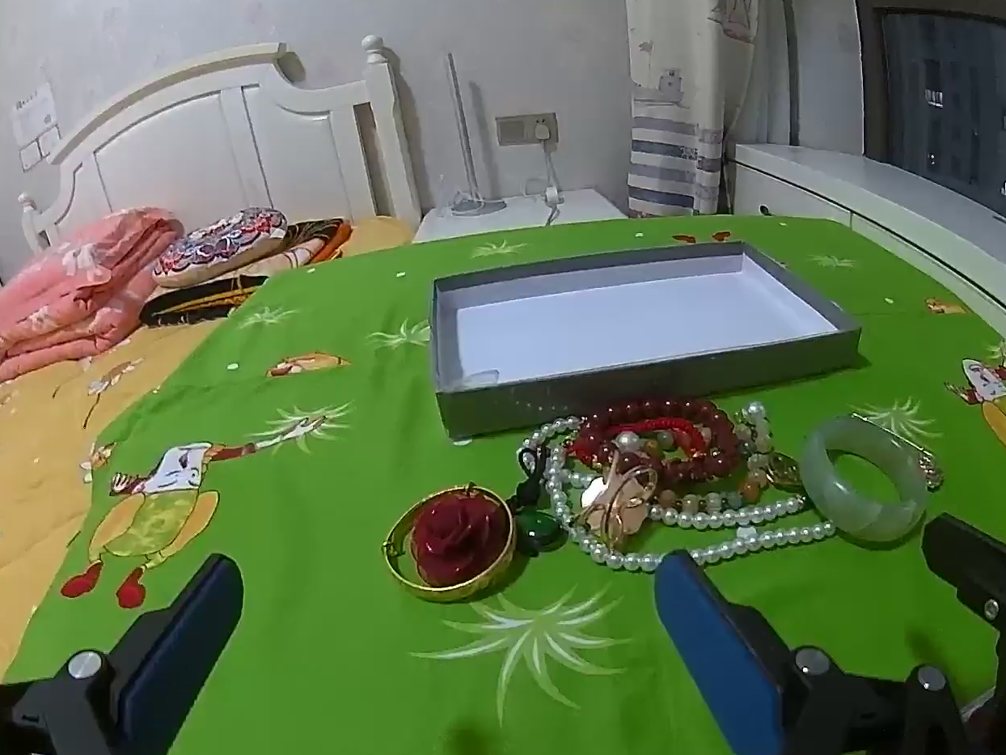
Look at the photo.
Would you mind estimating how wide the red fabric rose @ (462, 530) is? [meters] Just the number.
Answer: 0.044
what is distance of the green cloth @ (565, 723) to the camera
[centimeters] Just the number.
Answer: 15.1
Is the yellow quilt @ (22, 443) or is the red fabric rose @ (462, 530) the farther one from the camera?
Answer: yellow quilt
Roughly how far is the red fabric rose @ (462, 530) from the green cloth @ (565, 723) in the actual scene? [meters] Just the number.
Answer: 0.091
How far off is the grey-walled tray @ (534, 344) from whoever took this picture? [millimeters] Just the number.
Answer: 349
